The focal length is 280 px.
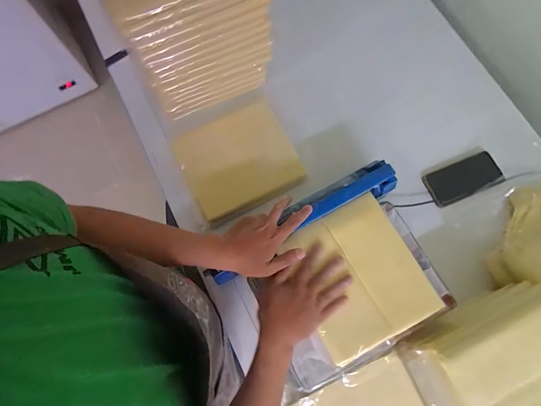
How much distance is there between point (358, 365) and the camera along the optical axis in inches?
18.87

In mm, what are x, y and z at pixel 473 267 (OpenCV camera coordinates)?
(396, 126, 593)

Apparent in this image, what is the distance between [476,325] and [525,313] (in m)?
0.069

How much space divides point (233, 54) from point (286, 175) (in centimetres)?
25.6

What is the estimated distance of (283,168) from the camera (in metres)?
0.601

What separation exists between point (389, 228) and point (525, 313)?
0.769 ft

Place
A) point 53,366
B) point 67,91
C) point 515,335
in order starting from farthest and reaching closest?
point 67,91 > point 515,335 > point 53,366

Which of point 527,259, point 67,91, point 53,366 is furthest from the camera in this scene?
point 67,91

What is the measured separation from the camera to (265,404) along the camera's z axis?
37.8 cm

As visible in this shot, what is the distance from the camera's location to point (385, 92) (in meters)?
0.676

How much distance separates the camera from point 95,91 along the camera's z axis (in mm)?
1718

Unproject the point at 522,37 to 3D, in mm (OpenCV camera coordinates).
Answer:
(506, -335, 620)

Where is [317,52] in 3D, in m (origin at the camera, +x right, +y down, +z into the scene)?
(0.101, -0.339, 0.649)

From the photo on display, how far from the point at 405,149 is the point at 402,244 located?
316 millimetres

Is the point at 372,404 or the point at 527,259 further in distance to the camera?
the point at 527,259

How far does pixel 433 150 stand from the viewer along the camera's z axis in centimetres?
70.7

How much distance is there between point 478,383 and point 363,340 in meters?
0.161

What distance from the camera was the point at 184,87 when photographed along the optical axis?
1.842ft

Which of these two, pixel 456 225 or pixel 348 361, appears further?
pixel 456 225

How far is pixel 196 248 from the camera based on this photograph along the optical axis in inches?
16.91

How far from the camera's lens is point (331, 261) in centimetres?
49.0

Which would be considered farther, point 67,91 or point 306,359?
point 67,91

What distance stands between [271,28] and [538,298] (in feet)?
2.097
